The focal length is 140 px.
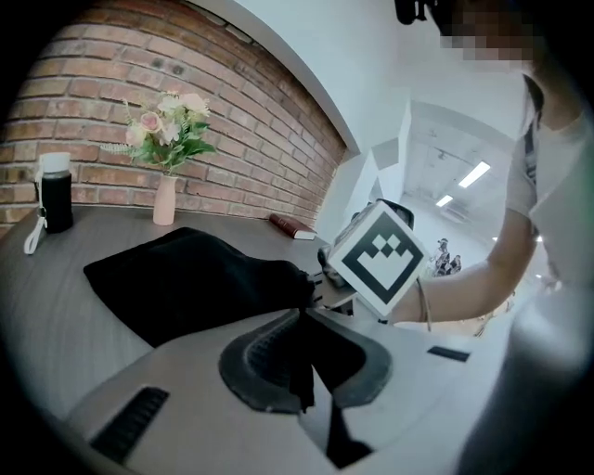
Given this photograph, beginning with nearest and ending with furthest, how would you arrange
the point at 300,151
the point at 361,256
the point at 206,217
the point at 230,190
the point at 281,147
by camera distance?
the point at 361,256
the point at 206,217
the point at 230,190
the point at 281,147
the point at 300,151

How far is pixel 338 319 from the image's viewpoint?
0.088 metres

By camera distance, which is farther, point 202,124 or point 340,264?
point 202,124

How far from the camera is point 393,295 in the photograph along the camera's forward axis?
0.289 ft

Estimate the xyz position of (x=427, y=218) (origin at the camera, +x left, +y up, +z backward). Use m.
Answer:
(-3.789, 0.575, -3.219)

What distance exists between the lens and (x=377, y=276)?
0.090 m

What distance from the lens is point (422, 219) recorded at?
129.83 inches

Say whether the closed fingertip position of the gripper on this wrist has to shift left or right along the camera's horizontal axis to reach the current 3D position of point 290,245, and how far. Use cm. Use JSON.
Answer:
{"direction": "left", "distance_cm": 3.9}

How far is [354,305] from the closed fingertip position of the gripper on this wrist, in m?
0.037

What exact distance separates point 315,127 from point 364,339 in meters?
0.910

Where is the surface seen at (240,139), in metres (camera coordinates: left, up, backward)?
(0.220, 0.379, -0.449)

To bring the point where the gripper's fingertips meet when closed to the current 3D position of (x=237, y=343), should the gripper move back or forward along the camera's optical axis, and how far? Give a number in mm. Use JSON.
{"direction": "back", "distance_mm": 50}

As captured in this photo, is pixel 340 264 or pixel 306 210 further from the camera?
pixel 306 210

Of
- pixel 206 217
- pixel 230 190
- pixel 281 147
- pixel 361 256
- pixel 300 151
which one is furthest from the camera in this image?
pixel 300 151

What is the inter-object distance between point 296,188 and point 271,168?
226 mm

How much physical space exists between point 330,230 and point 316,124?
725 millimetres

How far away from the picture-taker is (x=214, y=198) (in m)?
0.491

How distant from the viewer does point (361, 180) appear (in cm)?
96.8

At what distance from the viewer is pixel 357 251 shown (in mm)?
92

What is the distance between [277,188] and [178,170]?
451mm

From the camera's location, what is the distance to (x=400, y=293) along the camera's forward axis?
0.288 ft

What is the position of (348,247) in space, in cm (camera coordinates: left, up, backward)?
(-3.5, -0.6, -9.3)

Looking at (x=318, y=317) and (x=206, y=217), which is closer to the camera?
(x=318, y=317)

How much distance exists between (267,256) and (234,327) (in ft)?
1.021

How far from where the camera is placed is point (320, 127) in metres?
0.690

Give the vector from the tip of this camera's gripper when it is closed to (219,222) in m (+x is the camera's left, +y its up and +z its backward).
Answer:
(0.292, 0.111, -0.354)

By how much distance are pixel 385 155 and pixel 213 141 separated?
119.8cm
